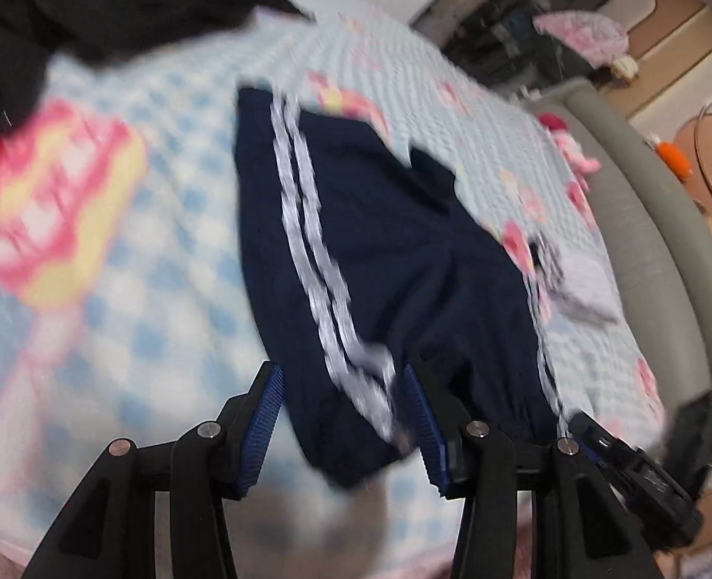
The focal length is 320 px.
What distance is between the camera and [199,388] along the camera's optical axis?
0.112 meters

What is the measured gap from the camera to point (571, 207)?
2.267 feet

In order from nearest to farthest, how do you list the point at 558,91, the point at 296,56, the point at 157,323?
the point at 157,323, the point at 296,56, the point at 558,91

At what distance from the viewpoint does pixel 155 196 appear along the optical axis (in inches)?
5.15

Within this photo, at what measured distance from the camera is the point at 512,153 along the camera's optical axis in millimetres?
719

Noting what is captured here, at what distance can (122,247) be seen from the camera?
11.1cm

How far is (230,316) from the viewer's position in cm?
13.7

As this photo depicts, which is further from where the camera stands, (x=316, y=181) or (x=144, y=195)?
(x=316, y=181)

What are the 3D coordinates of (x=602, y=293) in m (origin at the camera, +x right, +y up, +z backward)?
(0.430, -0.008, -0.426)

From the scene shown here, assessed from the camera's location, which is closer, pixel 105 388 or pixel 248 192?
pixel 105 388

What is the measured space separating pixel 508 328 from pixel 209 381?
0.250m

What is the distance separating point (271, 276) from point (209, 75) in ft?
0.659

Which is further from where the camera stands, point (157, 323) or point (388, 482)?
point (388, 482)

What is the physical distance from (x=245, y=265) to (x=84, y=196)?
0.092 metres

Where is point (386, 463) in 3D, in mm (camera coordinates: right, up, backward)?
(16, -86, -139)

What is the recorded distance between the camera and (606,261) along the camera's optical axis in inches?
25.50

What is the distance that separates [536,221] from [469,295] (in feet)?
1.527

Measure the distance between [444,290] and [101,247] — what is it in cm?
21.9

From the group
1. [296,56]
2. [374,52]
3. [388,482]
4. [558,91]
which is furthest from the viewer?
[558,91]

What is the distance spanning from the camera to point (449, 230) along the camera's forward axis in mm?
282

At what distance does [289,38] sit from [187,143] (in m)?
0.361

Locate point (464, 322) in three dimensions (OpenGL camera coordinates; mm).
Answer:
(83, -25, -229)

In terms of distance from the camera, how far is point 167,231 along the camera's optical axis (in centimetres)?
13.0
